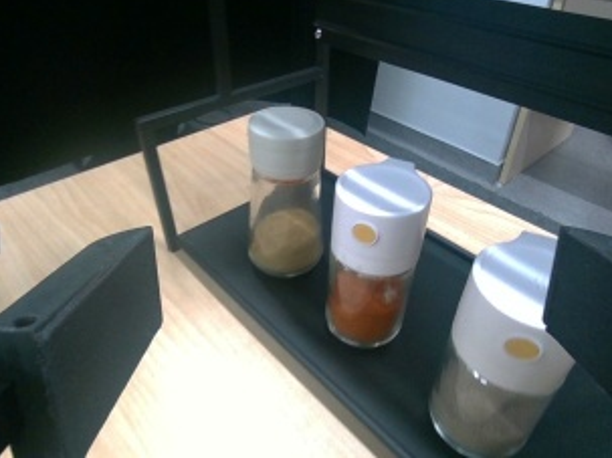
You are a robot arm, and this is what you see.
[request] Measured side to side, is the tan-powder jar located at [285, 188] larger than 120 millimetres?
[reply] no
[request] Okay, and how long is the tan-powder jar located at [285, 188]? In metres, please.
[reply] About 0.146 metres.
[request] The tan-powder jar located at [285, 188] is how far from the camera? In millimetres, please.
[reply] About 351 millimetres.
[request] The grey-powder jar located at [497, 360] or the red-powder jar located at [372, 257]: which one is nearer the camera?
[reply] That's the grey-powder jar.
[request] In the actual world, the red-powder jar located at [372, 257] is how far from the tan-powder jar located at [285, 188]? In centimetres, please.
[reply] 10.5 centimetres
